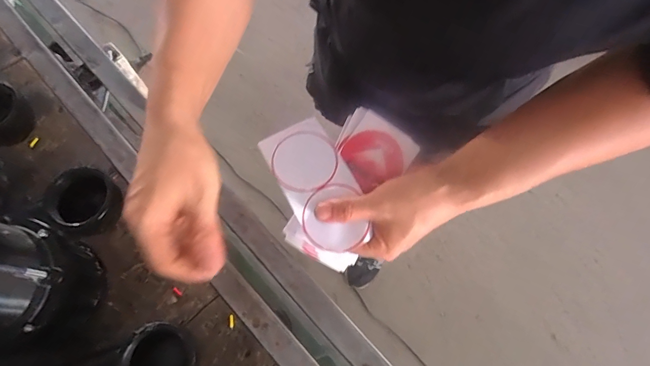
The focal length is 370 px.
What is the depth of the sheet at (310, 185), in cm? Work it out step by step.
Edges: (287, 127), (352, 249)
True size ≈ 14.0 cm
Apparent size = sqrt((352 - 287)^2 + (249 - 127)^2) = 138 px
Depth = focal length * true size / apparent size = 370 * 14.0 / 138 = 37.5 cm
